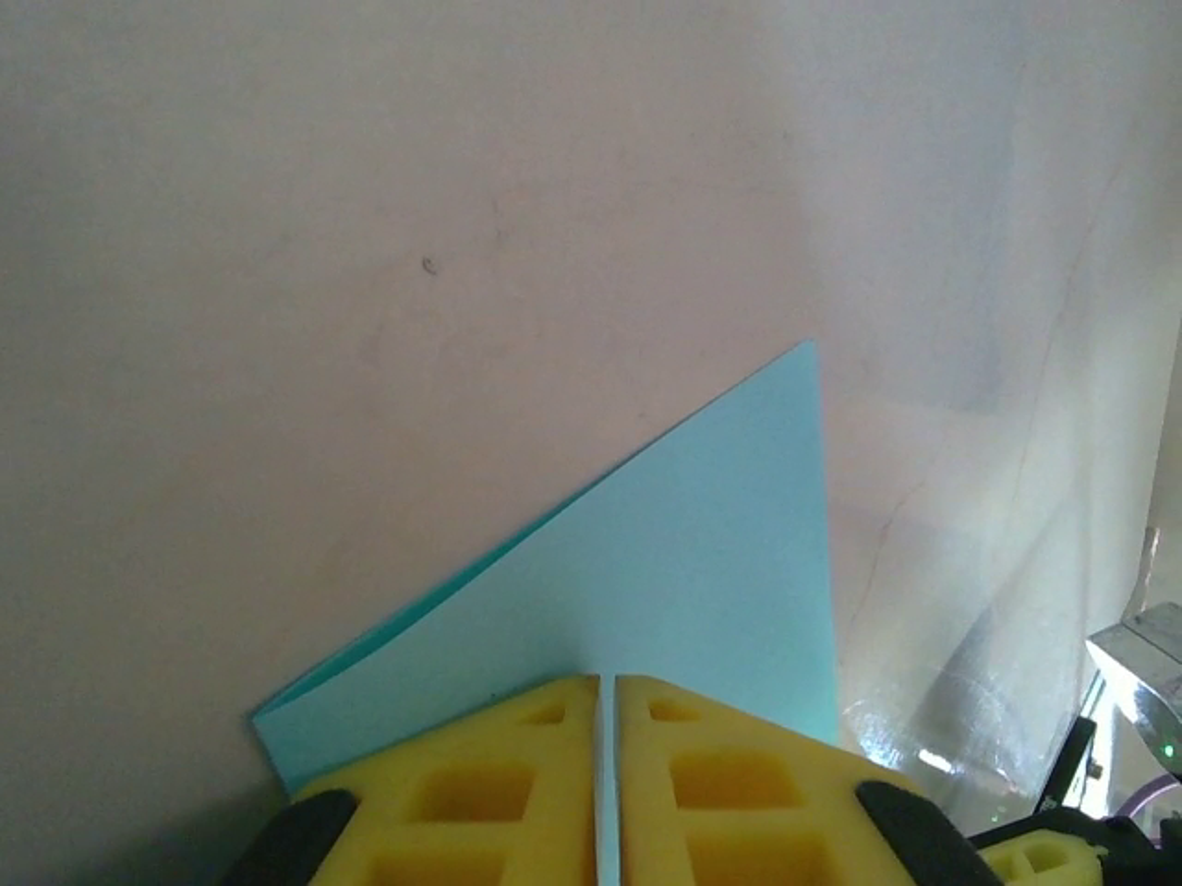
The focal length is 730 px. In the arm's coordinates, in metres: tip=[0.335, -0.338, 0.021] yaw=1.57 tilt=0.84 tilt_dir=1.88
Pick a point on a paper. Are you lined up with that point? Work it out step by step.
Paper: at (684, 571)
Where the gripper would land if lowered vertically: (587, 703)
Gap right in the picture ≈ 0.019 m
Gap up in the picture ≈ 0.012 m
Picture right, in the arm's axes = (cos(yaw), sin(yaw)) = (cos(1.57), sin(1.57)) = (0.001, 1.000)
Picture up, in the arm's axes = (-sin(yaw), cos(yaw)) = (-1.000, 0.001)
Move = gap right · picture right + gap up · picture up = 0.019 · (0.001, 1.000) + 0.012 · (-1.000, 0.001) = (-0.012, 0.019) m
Goal = tip + move = (0.335, -0.338) + (-0.012, 0.019) = (0.323, -0.319) m
Length of the move = √((-0.012)² + 0.019²) = 0.022 m
Lined up (within 0.02 m)? 0.022 ≥ 0.02, so no
